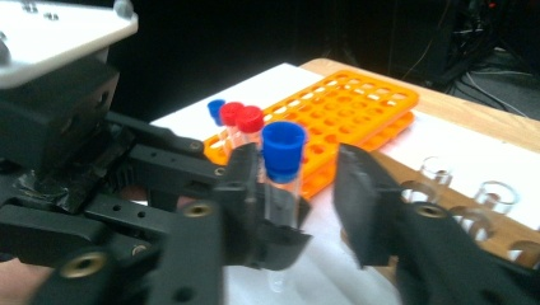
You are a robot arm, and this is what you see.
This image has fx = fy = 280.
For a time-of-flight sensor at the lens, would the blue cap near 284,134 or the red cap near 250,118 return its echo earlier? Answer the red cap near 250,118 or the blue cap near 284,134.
The blue cap.
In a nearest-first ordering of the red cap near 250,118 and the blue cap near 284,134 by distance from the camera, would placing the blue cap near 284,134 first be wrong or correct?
Correct.
